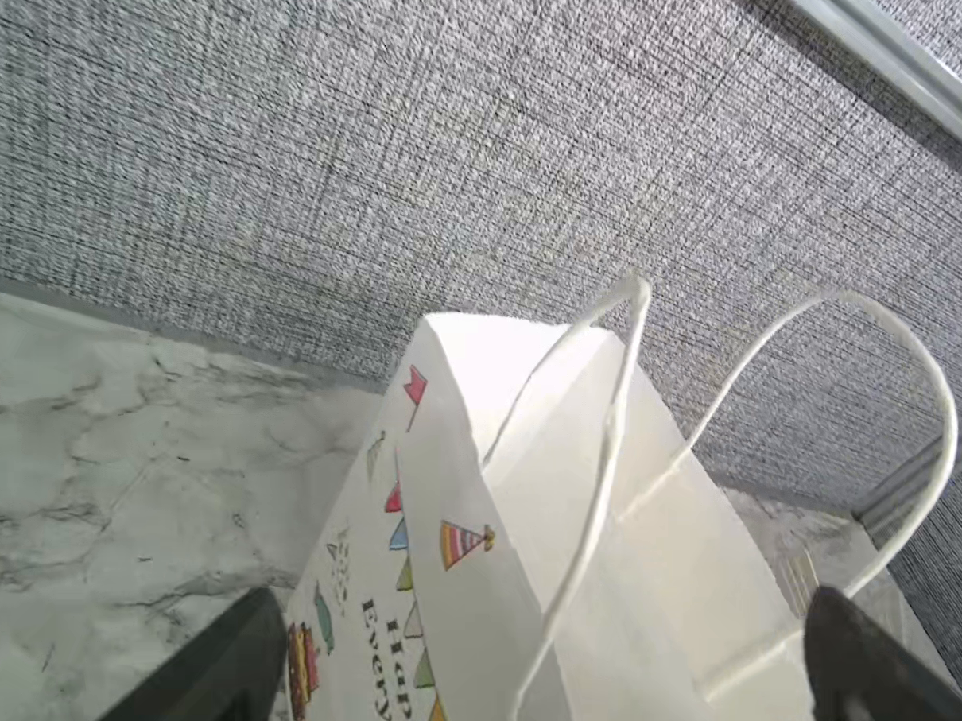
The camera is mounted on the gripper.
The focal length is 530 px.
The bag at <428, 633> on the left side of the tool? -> yes
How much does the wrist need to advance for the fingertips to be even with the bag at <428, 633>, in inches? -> roughly 2.4 in
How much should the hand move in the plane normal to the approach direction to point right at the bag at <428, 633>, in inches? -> left 1.4 in / down 3.8 in
